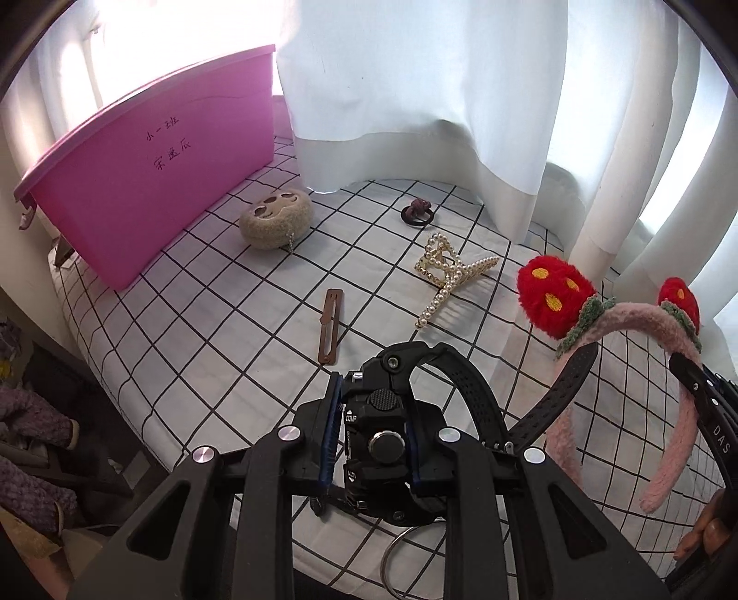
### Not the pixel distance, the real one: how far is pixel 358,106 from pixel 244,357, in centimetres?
27.7 cm

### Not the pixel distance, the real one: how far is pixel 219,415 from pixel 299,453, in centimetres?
14.4 cm

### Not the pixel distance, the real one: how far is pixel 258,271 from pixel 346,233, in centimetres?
9.6 cm

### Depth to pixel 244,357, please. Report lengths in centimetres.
20.8 cm

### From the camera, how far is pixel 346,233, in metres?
0.285 m

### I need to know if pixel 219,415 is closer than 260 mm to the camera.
yep

